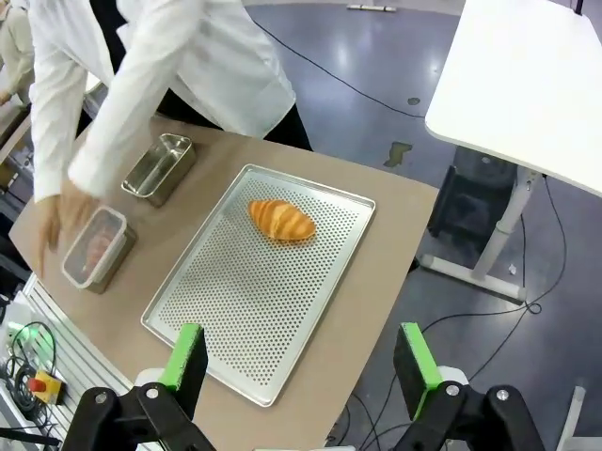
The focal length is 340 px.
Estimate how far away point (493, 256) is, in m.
1.139
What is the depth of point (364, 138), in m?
1.930
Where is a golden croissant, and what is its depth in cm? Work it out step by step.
Position in the image: (280, 221)
Edge pixels: (282, 200), (282, 242)
Apparent size = 242 − 200 = 42 px
Actual size ≈ 7.6 cm
Depth = focal length × actual size / apparent size = 340 × 7.6 / 42 = 61.5 cm
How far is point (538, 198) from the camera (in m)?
1.479
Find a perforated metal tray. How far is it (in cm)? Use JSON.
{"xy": [245, 301], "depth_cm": 58.5}
